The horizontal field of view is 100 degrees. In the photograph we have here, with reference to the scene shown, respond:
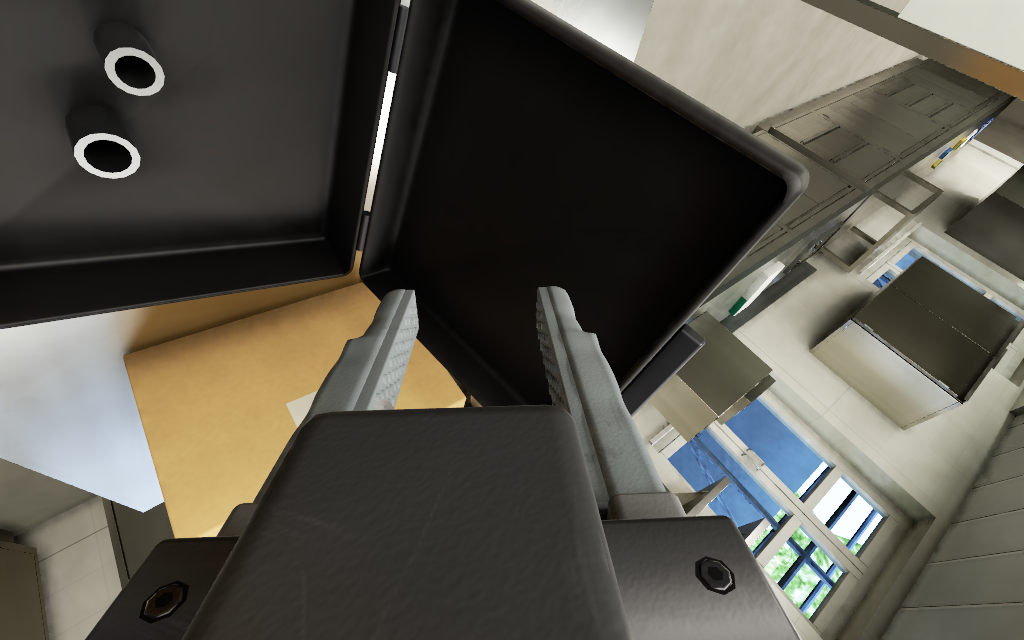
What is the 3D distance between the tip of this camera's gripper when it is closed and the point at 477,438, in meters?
0.124

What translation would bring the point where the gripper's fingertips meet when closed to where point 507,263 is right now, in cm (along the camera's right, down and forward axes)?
(1.0, -4.1, 17.9)

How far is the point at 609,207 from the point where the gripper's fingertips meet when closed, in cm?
15.0

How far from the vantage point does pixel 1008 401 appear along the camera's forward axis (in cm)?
266.8

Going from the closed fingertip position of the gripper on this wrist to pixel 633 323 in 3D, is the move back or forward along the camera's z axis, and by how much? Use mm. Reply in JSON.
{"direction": "forward", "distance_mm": 128}

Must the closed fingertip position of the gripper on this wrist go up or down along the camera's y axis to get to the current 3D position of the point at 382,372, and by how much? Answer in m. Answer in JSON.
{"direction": "down", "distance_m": 0.019}

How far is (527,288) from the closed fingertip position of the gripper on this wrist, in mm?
178

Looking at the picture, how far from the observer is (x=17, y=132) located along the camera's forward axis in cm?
25.7

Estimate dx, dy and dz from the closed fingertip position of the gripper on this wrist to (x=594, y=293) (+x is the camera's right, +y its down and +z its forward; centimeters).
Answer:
(7.2, -1.4, 13.9)

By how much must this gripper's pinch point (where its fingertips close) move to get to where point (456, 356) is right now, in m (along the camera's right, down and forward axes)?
(-0.038, 0.039, 0.232)

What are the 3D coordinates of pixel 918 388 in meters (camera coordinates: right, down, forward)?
(2.166, 0.365, 2.304)

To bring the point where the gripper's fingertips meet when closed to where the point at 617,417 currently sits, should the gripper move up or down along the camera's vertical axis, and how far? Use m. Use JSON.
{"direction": "down", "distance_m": 0.027}

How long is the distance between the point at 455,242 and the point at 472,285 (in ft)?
0.131

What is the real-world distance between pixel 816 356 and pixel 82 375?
3242mm

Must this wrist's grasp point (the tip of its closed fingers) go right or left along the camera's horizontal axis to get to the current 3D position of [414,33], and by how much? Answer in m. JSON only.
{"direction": "left", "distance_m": 0.052}

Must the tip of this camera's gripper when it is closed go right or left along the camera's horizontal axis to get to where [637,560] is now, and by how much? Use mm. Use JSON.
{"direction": "right", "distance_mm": 30}

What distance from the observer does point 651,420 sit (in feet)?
7.593

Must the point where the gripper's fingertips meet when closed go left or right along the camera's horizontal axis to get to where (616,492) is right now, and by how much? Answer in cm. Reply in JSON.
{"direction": "right", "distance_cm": 3.2}

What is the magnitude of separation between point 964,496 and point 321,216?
10.882 ft

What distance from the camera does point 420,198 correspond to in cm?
38.4
